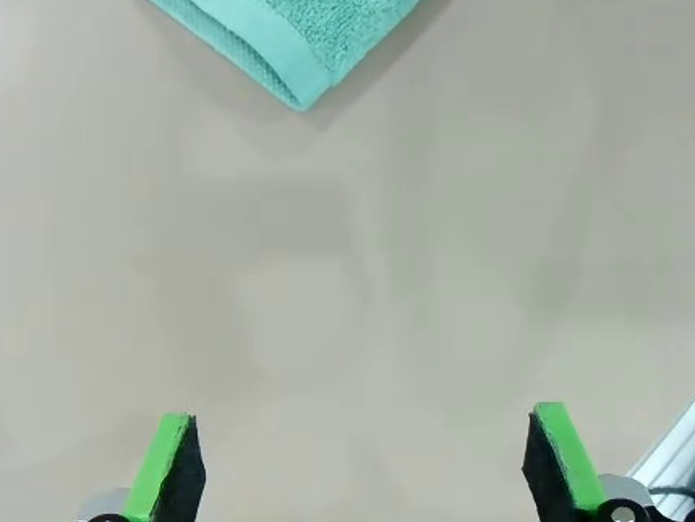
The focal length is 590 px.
**Question:** Does the gap between the lens and the spot at x=619, y=325 exceed 47 centimetres? (yes/no)
**Answer:** no

**Question:** Estimate depth: the spot at x=190, y=325. Report lengths in centimeters.
**Answer:** approx. 25.8 centimetres

**Question:** How far does the spot at x=166, y=52 lie from the point of view of this shot (centimeters)?
**Answer:** approx. 24.3 centimetres

**Question:** Which is closer to the camera if you compare the spot at x=598, y=205 and the spot at x=44, y=201?
**Answer:** the spot at x=44, y=201

